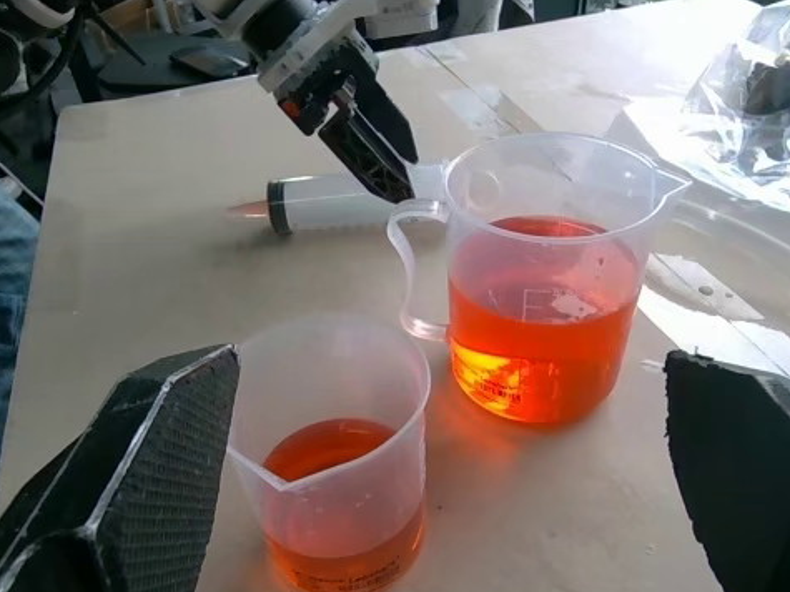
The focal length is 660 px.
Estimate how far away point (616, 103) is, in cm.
55.8
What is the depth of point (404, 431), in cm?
20.5
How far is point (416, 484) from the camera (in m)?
0.233
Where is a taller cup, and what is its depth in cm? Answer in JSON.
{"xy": [553, 217], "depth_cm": 32.2}
